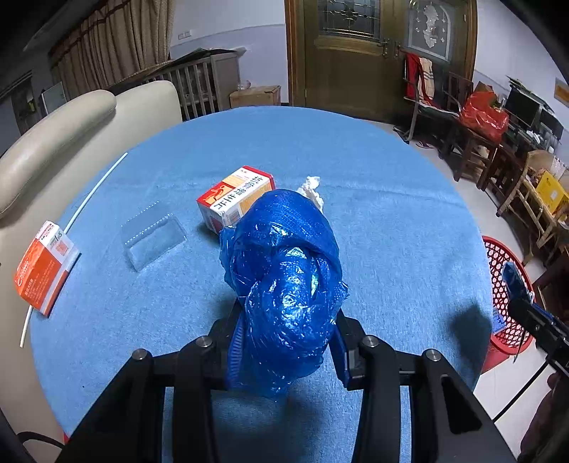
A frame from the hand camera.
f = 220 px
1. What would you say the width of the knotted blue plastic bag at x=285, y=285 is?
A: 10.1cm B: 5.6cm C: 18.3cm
B
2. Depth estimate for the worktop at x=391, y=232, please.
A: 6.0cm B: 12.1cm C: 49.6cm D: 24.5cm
D
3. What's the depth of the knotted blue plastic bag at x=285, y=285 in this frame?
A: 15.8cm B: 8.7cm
B
